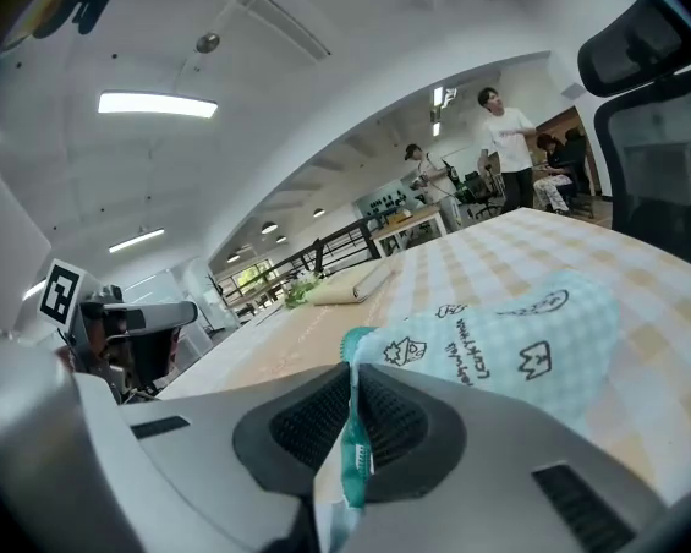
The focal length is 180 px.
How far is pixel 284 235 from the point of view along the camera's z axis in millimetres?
5187

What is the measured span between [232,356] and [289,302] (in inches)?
10.95

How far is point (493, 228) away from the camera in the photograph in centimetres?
42.8

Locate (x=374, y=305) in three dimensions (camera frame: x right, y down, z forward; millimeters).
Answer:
(61, 60, 377)

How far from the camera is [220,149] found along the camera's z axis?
9.226ft

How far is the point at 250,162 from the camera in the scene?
285.1 cm

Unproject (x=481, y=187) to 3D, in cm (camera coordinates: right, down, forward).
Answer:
(337.5, -222.0, 366.9)

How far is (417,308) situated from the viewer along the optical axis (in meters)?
0.282

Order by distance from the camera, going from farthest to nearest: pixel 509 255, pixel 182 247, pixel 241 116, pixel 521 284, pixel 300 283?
pixel 182 247 > pixel 241 116 > pixel 300 283 > pixel 509 255 > pixel 521 284

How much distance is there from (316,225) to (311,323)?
492.8 centimetres

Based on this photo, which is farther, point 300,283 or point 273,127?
point 273,127

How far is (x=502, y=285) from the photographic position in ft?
0.693

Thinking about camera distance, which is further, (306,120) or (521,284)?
(306,120)

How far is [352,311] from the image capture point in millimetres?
403

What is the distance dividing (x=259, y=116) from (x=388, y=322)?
12.411 ft

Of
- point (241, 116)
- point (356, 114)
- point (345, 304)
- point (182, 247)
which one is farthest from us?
point (182, 247)

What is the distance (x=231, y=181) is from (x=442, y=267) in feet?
13.792

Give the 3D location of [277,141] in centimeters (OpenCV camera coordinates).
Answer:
(-114.5, -220.5, 253.1)

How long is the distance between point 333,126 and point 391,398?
9.889 feet

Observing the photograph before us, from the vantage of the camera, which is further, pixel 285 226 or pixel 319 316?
pixel 285 226

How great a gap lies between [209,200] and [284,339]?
15.429ft

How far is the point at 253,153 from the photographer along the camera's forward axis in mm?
2749

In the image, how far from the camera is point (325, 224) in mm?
5021
